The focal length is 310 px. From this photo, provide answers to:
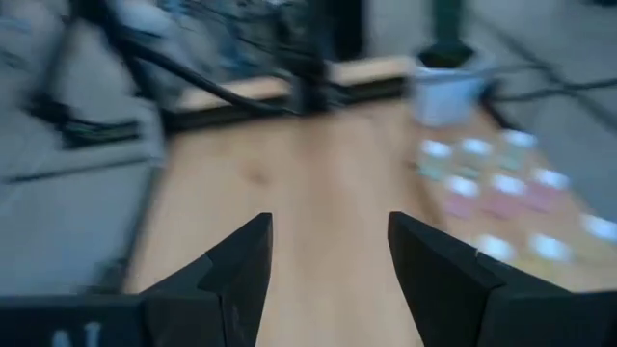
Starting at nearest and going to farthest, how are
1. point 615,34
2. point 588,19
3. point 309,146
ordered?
1. point 309,146
2. point 615,34
3. point 588,19

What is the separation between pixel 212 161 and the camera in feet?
2.208

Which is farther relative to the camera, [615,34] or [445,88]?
[615,34]

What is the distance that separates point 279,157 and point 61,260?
1.407m

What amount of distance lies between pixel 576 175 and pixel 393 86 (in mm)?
1370

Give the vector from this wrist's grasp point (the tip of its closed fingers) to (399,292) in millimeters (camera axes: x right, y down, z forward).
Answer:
(118, 155, 326)

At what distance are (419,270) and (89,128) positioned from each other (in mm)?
906

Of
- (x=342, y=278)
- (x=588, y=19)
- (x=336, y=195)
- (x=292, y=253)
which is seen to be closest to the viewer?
(x=342, y=278)

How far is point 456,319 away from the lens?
72 millimetres

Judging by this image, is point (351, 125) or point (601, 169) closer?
point (351, 125)

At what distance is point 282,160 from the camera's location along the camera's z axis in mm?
647

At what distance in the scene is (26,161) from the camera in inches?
79.84

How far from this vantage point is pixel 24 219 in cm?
166.8

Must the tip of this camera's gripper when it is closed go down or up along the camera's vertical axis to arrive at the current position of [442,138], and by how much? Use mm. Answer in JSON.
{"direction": "up", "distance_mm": 74}

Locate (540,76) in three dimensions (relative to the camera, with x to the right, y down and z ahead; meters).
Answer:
(1.568, -0.617, 2.077)

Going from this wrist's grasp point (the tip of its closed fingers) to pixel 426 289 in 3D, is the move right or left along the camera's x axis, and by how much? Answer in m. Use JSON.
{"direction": "right", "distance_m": 0.022}

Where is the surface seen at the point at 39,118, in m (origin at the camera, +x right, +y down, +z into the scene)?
(-0.622, -0.116, 0.714)

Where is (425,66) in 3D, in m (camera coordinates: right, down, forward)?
(0.231, -0.200, 0.607)

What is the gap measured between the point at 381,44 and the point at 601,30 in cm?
166.2

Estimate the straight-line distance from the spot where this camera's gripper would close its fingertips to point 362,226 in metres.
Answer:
0.423

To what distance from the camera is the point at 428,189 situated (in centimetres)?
49.6

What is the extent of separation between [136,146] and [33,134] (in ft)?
6.771

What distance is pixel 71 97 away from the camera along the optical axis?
2.493 feet

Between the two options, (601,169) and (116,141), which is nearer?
(116,141)

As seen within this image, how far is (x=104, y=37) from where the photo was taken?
61.2 centimetres

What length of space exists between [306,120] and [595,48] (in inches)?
103.84

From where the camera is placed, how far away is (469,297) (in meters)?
0.067
